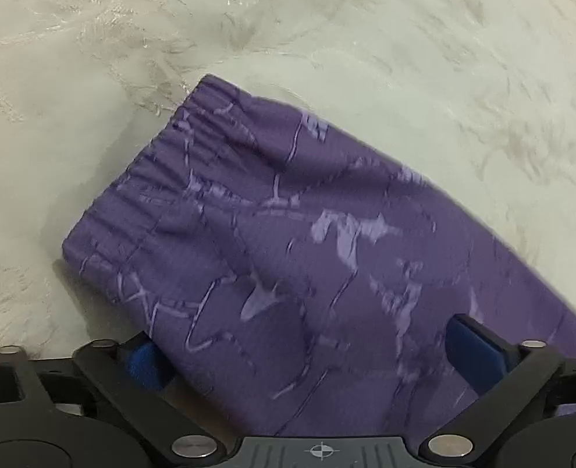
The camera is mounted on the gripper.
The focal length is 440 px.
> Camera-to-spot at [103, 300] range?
Approx. 12.1cm.
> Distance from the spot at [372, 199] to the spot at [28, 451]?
Approx. 14.4cm.
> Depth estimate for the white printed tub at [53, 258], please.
No white printed tub visible.
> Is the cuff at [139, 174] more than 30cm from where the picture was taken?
No.
